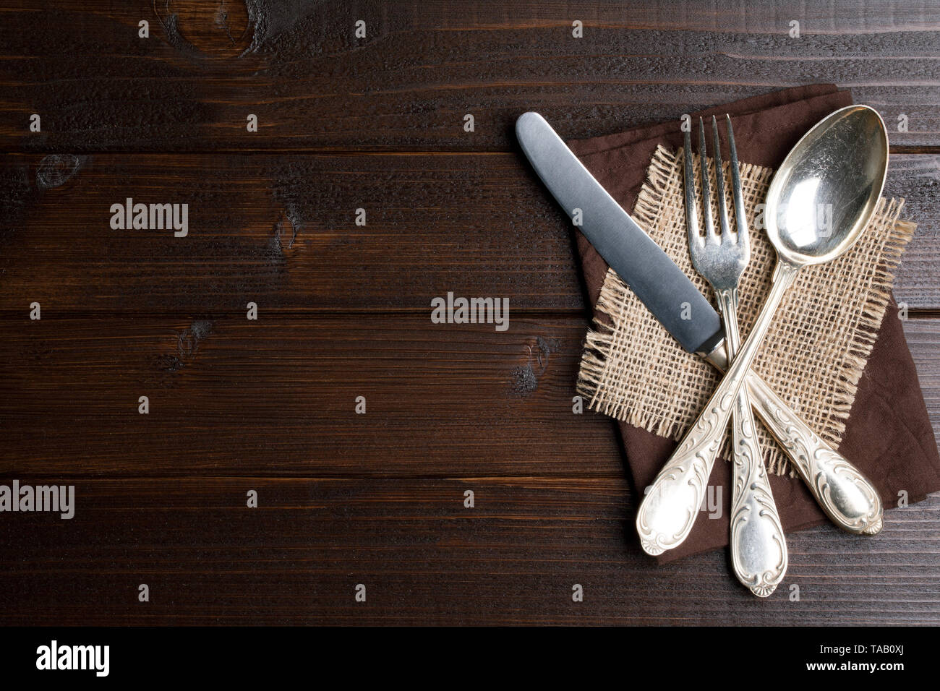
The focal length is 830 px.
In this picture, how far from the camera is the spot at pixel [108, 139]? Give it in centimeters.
The camera is 37.8 cm from the spot at pixel [108, 139].
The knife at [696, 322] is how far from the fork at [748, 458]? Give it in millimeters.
Close to 61 mm.
